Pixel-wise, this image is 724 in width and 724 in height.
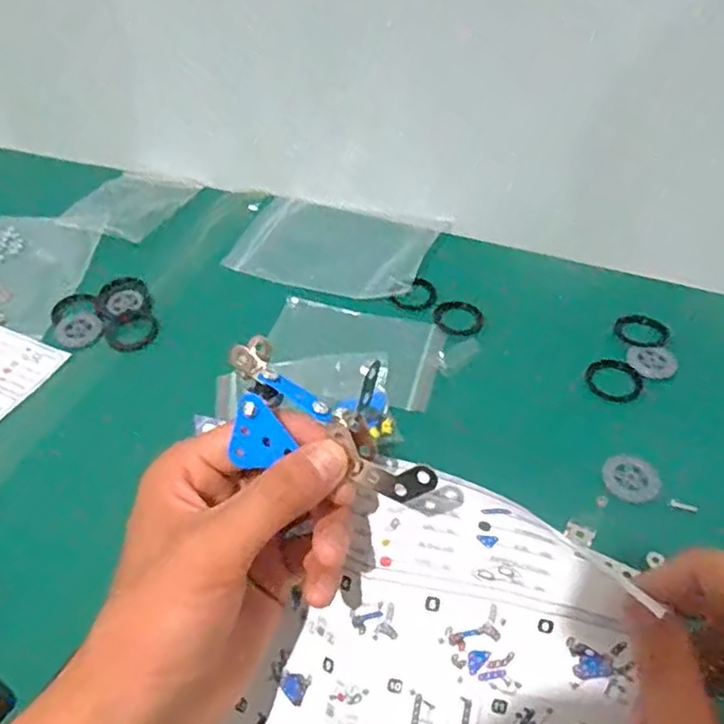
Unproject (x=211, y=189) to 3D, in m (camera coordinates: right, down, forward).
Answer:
(-0.148, -0.170, 0.654)

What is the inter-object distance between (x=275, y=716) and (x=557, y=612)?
0.135 metres

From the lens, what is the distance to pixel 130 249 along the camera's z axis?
573 millimetres

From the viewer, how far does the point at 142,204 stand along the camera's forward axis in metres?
0.618

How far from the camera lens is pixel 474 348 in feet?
1.610

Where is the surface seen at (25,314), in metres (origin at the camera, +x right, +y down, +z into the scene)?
(-0.269, -0.038, 0.530)

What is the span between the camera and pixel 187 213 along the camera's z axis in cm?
62.3

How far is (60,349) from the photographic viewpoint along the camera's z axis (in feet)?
1.623

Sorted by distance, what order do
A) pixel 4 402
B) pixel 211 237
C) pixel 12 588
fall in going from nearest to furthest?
pixel 12 588 → pixel 4 402 → pixel 211 237

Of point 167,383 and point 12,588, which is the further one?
point 167,383

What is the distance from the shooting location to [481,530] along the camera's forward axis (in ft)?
0.874

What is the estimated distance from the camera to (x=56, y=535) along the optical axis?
16.98 inches

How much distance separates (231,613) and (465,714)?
0.112 metres

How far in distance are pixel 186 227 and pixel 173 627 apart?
44.9 centimetres

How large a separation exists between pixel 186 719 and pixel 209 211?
474 mm

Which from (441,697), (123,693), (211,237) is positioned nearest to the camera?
(123,693)

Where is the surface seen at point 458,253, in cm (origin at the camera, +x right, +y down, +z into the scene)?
(8.2, -9.1, 55.8)

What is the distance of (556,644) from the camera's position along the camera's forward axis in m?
0.264

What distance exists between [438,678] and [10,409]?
0.345 meters

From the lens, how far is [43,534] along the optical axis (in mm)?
428

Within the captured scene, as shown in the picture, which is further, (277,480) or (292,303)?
(292,303)

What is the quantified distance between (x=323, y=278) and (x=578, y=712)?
372 millimetres

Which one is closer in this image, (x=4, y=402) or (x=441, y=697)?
(x=441, y=697)
